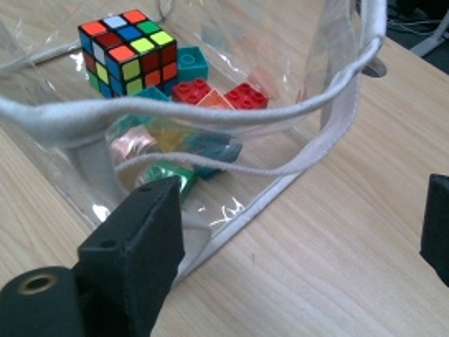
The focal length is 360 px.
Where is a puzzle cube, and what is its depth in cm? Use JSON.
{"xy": [129, 50], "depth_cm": 27.7}
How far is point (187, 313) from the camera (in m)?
0.228
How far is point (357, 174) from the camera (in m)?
0.333
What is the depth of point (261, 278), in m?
0.253
